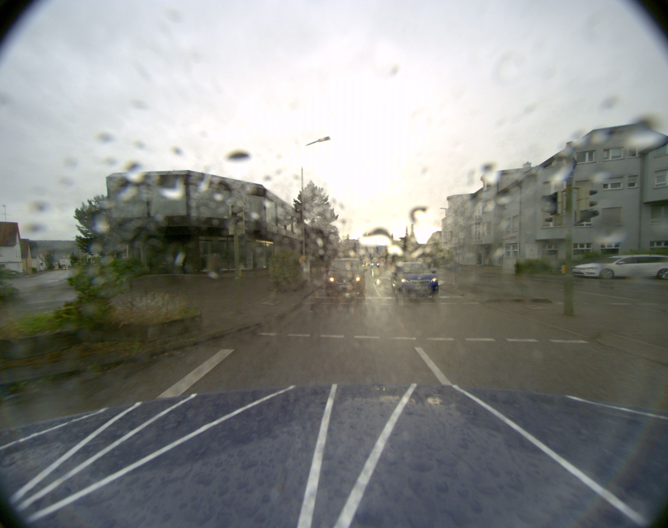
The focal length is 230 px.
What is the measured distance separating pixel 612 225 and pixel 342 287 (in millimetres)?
29012

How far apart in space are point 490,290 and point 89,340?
47.4ft

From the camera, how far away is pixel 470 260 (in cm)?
3509

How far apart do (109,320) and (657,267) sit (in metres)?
25.4

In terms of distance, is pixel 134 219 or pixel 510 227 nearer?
pixel 134 219

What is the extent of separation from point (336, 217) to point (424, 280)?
25312mm

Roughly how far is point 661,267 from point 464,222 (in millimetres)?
23451

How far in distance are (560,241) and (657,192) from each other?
751 centimetres

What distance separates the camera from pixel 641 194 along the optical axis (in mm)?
21304

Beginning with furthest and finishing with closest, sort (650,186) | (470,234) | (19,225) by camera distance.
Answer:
(19,225), (470,234), (650,186)

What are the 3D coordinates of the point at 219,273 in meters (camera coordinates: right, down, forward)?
(-8.96, 0.55, 18.10)

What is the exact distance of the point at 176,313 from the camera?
510cm

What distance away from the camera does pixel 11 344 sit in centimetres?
371

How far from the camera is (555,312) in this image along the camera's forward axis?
675 centimetres

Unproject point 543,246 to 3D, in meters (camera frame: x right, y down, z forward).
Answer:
(25.55, -2.44, 28.79)

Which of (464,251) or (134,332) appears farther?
(464,251)

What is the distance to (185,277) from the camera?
16.2m

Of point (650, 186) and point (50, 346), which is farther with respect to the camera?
point (650, 186)

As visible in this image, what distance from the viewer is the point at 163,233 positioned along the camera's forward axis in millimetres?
15935

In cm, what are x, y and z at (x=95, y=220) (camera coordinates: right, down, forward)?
(-2361, -452, 2308)

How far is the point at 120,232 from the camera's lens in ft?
52.5

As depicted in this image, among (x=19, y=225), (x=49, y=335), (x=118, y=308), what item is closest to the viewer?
(x=49, y=335)

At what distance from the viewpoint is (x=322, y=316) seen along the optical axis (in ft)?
23.7
